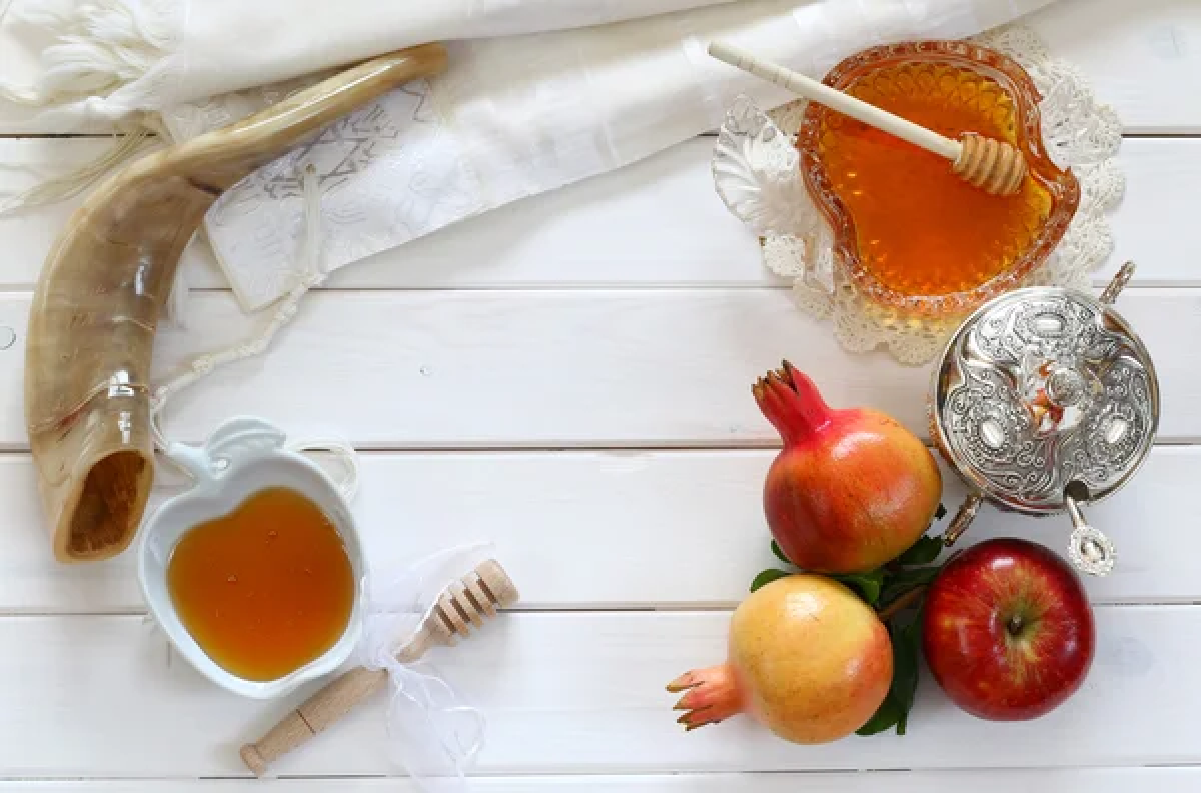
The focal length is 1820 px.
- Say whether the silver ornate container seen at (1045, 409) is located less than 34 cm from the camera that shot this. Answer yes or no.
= No.
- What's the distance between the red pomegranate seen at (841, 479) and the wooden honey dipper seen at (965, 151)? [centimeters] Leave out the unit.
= 15.8
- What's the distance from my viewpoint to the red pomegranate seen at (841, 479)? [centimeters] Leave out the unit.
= 77.0
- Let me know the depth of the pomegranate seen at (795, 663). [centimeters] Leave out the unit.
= 76.7
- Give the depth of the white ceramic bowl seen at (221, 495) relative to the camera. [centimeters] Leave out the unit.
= 81.3
